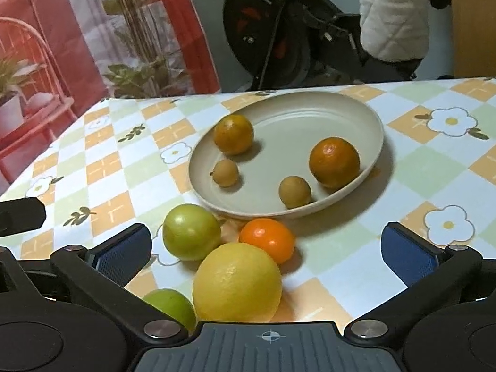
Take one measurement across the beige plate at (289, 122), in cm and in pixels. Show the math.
Actual span ≈ 19.3 cm
Edge pixels: (188, 174), (383, 138)
Span in the image = √((383 − 188)² + (174 − 138)²) = 198 px
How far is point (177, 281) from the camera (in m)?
0.27
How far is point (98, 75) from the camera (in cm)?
97.2
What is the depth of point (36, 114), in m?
0.86
